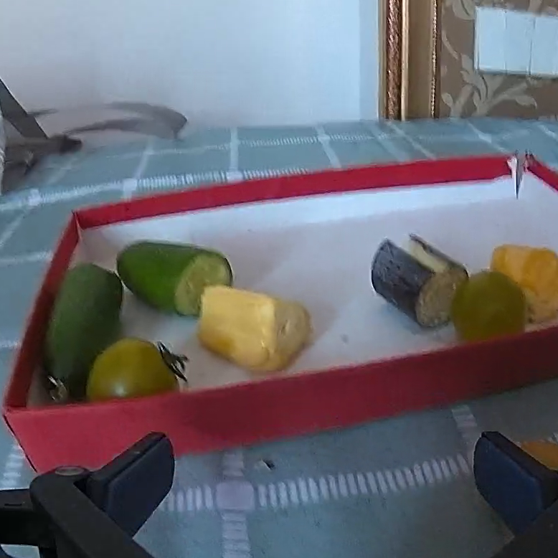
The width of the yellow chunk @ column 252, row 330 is 3.1 centimeters.
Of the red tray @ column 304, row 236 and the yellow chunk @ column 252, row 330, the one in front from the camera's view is the yellow chunk.
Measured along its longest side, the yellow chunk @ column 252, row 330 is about 4.8 centimeters.
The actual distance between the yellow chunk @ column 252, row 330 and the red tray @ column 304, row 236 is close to 12.9 centimeters.
